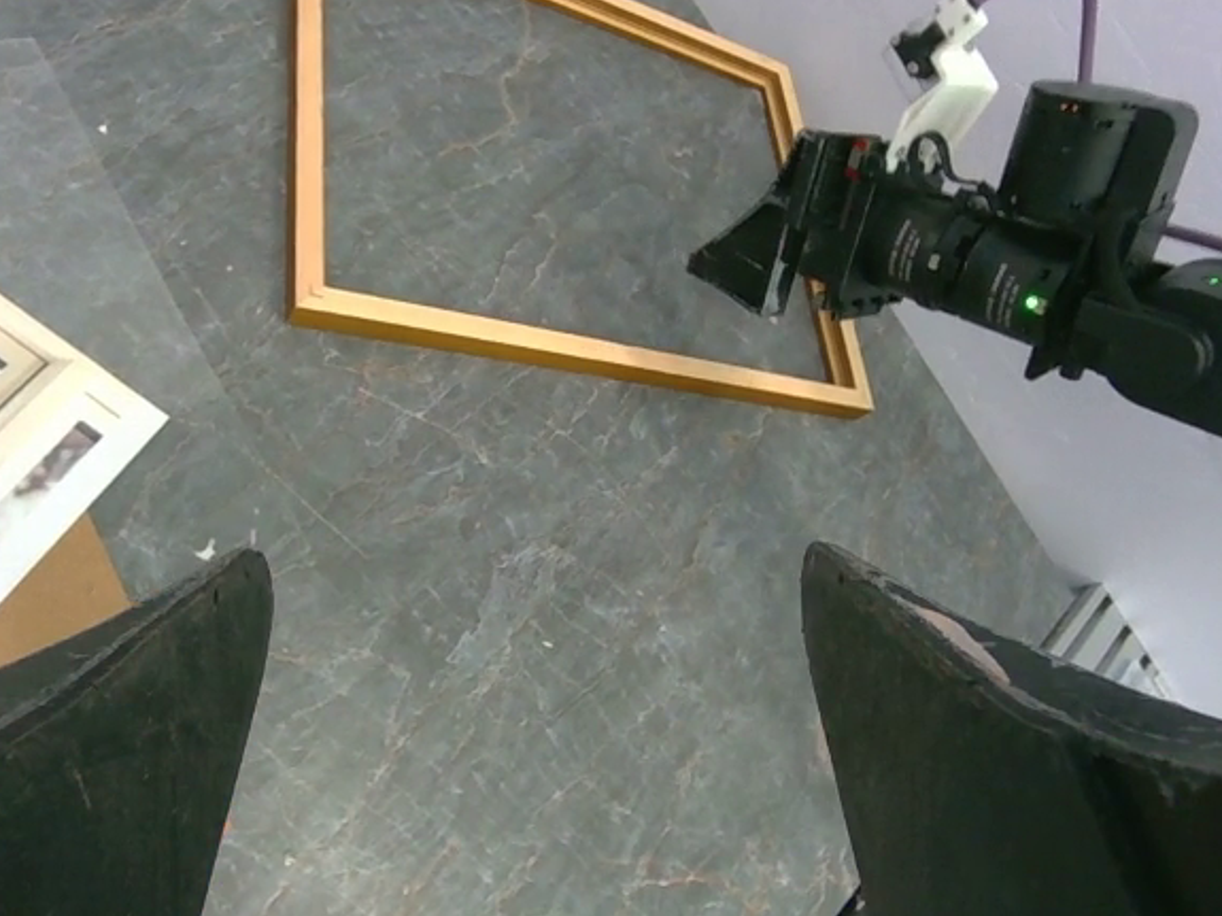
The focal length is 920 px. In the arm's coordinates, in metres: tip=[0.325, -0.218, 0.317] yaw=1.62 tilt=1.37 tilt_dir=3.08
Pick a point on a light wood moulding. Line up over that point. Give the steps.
Light wood moulding: pixel (332, 309)
Where the gripper would land: (204, 779)
Gap right in the picture ≈ 0.027 m
Gap up in the picture ≈ 0.236 m
Picture right, in the arm's axes = (cos(yaw), sin(yaw)) = (cos(1.62), sin(1.62)) = (-0.049, 0.999)
Picture up, in the arm's axes = (-sin(yaw), cos(yaw)) = (-0.999, -0.049)
Move = gap right × picture right + gap up × picture up = 0.027 × (-0.049, 0.999) + 0.236 × (-0.999, -0.049) = (-0.237, 0.015) m
Target = tip + move = (0.325, -0.218) + (-0.237, 0.015) = (0.088, -0.203) m
Length of the move = √((-0.237)² + 0.015²) = 0.237 m
Lined up to begin with (within 0.02 m)? 0.237 ≥ 0.02, so no
